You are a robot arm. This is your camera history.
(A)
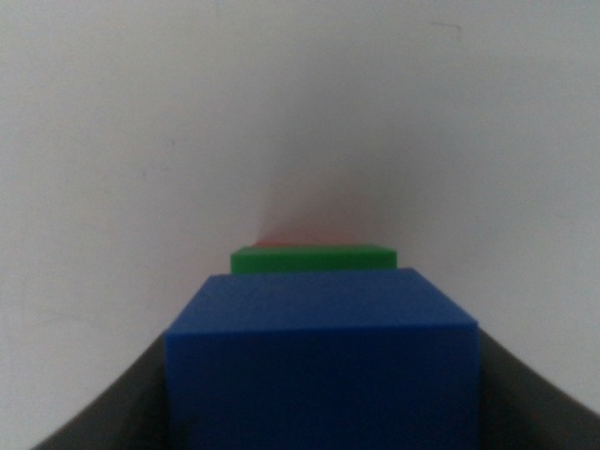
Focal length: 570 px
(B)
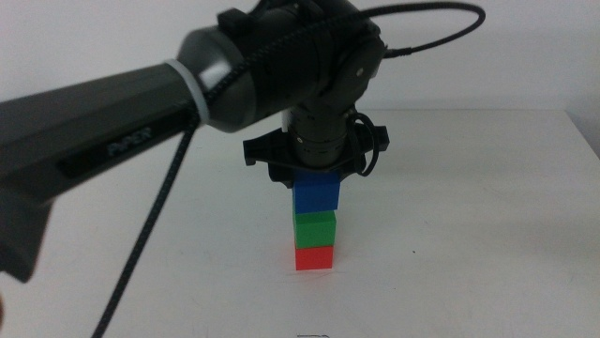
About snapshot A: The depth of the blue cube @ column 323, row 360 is 10.6 centimeters.
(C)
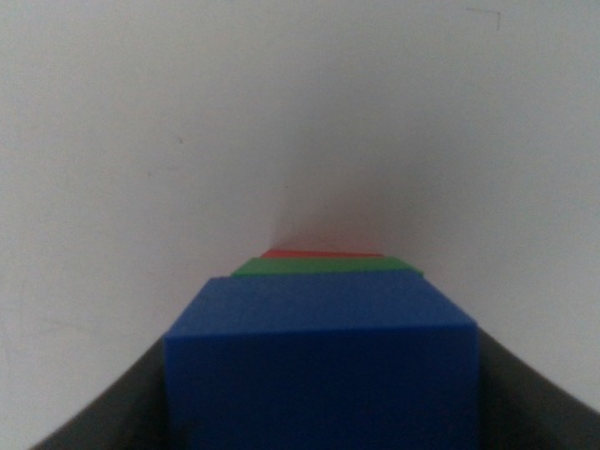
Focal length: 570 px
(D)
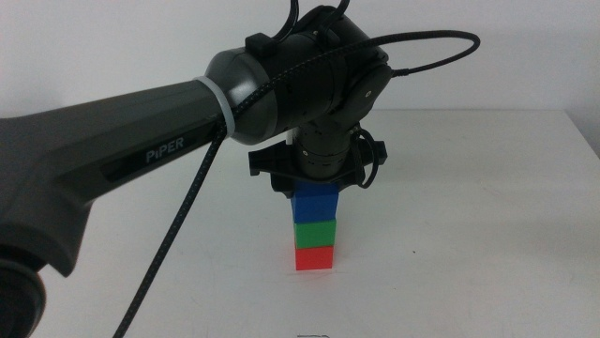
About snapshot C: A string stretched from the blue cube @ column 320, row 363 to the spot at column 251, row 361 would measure 1.3 centimeters.
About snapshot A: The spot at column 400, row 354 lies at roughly 10.8 centimeters from the camera.
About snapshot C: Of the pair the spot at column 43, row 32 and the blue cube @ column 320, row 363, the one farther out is the spot at column 43, row 32.
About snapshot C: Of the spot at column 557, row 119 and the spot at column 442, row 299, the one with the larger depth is the spot at column 557, row 119.
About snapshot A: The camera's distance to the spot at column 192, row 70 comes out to 26.7 centimeters.
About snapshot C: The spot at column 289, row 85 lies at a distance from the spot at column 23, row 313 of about 15.0 centimeters.
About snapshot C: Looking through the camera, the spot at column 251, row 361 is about 10.7 centimeters away.
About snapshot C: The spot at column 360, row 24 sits 24.4 centimeters from the camera.
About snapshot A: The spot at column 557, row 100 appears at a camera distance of 28.1 centimeters.
